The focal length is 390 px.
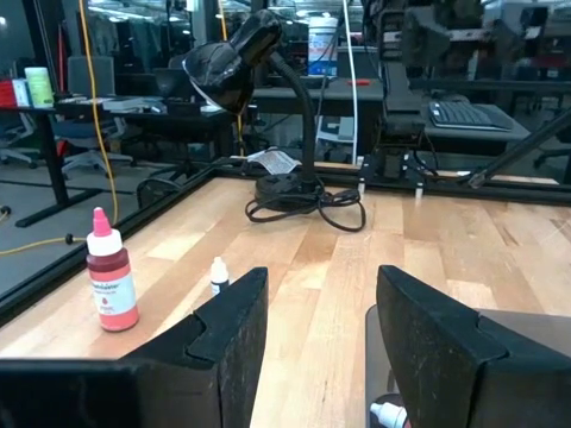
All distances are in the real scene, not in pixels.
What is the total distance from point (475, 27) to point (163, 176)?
3218 millimetres

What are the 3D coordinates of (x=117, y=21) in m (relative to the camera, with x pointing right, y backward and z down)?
(-1.593, -3.660, -1.818)

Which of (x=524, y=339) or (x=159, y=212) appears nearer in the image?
(x=524, y=339)

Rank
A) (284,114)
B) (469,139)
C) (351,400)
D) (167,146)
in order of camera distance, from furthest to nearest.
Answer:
(167,146), (284,114), (469,139), (351,400)

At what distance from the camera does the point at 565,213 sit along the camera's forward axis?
654 mm

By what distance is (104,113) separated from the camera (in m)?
2.079

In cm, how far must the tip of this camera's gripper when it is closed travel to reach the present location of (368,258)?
40.7

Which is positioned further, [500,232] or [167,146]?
[167,146]

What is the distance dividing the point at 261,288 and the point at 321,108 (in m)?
1.021

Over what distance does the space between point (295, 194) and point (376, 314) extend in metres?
0.293

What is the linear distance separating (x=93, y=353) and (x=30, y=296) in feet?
0.401

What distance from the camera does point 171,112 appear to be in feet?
6.638

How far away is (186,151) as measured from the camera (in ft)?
11.533

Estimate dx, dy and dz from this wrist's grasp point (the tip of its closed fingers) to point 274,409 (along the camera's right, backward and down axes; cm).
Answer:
(-2.0, -17.8, 12.7)

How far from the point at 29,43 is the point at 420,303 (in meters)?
4.594

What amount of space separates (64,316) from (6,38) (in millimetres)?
4354

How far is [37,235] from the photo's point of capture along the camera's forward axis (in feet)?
7.994

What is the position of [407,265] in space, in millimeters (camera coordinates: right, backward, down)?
(155, -486, 66)

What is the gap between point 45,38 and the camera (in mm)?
3531

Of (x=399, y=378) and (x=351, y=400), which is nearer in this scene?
(x=399, y=378)

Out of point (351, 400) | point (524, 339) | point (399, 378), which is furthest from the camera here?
point (351, 400)

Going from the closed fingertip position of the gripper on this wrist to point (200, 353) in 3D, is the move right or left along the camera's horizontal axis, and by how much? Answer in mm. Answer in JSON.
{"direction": "left", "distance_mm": 25}

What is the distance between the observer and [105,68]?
9.847 ft

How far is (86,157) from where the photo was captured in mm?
3740

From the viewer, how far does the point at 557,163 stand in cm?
382.0

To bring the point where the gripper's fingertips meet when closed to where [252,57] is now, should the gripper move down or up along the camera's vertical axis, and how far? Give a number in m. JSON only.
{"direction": "up", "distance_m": 0.267}

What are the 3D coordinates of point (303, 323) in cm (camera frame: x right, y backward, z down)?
(1.8, -38.1, 10.9)
